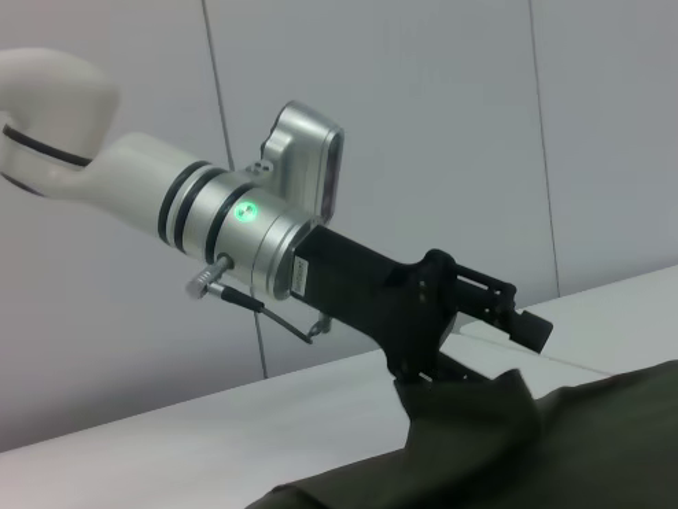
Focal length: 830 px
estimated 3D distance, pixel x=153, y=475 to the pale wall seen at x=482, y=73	61.1 centimeters.
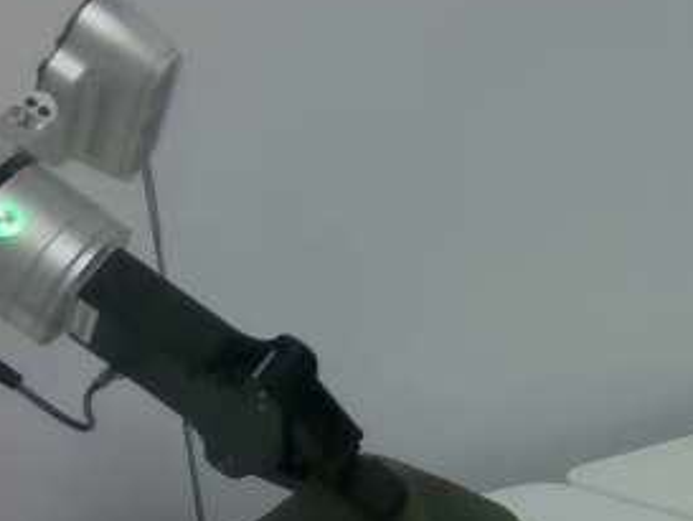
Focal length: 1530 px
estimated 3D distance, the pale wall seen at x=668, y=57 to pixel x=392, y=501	49.0 centimeters.
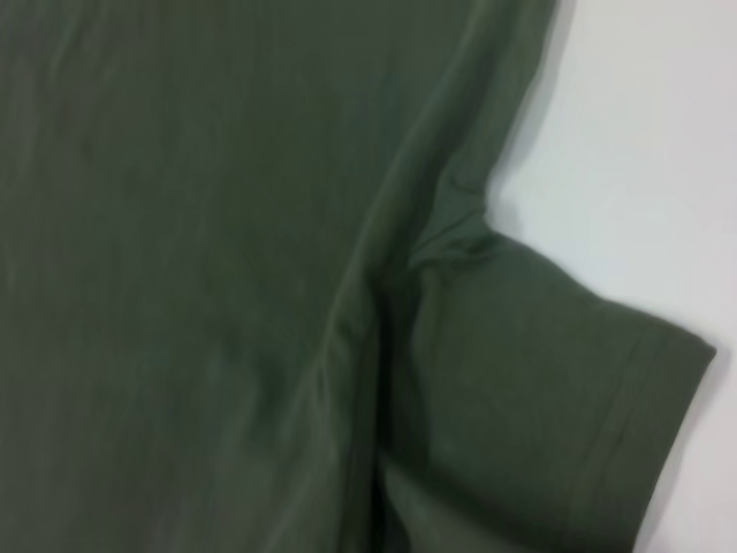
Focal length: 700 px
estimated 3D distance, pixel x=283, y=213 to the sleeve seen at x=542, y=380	12.6 centimeters.
